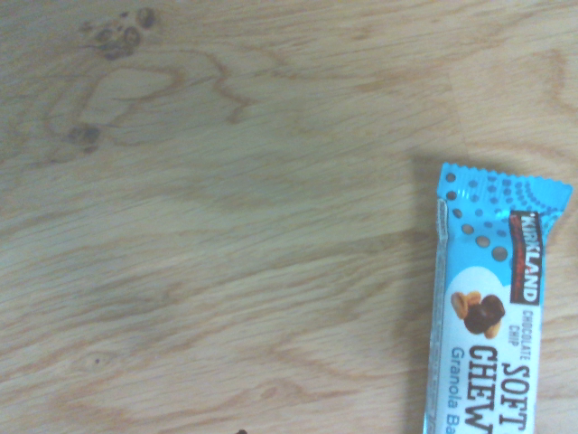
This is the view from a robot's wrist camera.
Prompt: Is the point at x=66, y=220 less than 8 cm from the camera?
A: No
B: Yes
Response: A

Prompt: I need to know: is the point at x=173, y=91 over 43 cm from the camera?
A: Yes
B: No
Response: B

Prompt: Is it more than 8 cm from the camera to the point at x=413, y=155?
A: No
B: Yes
Response: B

Prompt: What's the distance to the point at x=495, y=154 from the camera position?
A: 34 cm
B: 64 cm
C: 18 cm
D: 9 cm
Response: C

Prompt: Tell me how far into the scene the point at x=550, y=100 sits, measured from the camera.
A: 5 cm
B: 18 cm
C: 33 cm
D: 10 cm
Response: B

Prompt: For this image, is the point at x=422, y=137 less than 10 cm away from the camera?
A: No
B: Yes
Response: A

